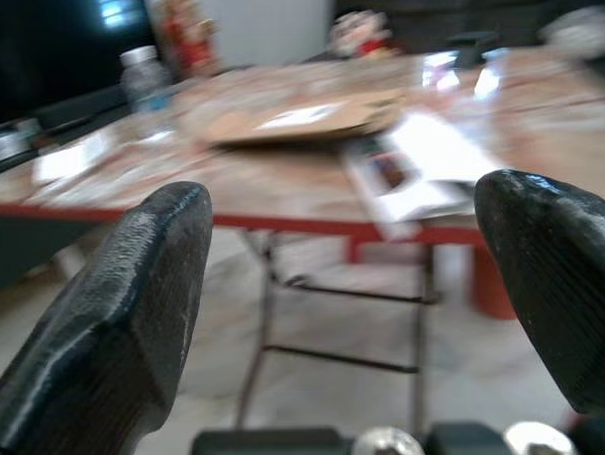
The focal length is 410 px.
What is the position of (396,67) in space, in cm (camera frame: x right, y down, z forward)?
(22.3, -38.2, 98.2)

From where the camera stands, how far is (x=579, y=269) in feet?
0.21

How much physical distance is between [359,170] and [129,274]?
400mm

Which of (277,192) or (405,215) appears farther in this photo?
(277,192)

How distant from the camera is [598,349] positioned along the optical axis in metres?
0.06

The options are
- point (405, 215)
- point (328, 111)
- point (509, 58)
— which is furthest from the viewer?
point (509, 58)

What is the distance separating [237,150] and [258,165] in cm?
7.6

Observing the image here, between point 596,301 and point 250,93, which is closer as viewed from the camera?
point 596,301

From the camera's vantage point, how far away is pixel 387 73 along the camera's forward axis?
927 mm

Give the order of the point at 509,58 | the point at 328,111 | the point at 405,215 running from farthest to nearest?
the point at 509,58
the point at 328,111
the point at 405,215

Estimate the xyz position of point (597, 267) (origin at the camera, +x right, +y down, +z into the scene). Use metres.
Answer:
(0.043, 0.006, 0.060)

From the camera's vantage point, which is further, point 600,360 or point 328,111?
point 328,111

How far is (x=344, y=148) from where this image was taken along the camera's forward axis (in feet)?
1.67

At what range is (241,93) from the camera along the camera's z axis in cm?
94.2

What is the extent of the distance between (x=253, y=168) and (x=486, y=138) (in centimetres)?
29.4

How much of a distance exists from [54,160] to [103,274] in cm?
65.5

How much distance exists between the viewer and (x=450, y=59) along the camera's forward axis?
0.90 metres

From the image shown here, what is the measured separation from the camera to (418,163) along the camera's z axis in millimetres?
399

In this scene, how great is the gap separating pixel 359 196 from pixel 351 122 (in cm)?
12.3

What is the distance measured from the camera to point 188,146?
2.082ft

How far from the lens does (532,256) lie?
2.99 inches

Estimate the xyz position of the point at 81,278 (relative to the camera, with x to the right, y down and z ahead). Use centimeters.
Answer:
(-3.3, 0.8, 6.1)

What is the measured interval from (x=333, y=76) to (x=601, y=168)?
27.01 inches
